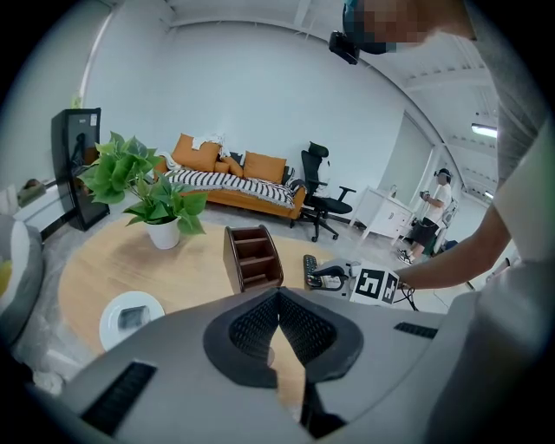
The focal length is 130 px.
Between pixel (249, 191) and pixel (159, 225), what's closest to the camera?
pixel (159, 225)
Between pixel (362, 297) and pixel (351, 148), what's closest to the camera?
pixel (362, 297)
Between pixel (179, 294) and pixel (272, 140), what's closest to the camera?
pixel (179, 294)
What's the z-distance of pixel (390, 286) from the camera (cm)? Just the number.
17.6
Give me the direct distance from pixel (390, 286) to pixel (249, 191). Report lengths in cm. Just the number.
127.3
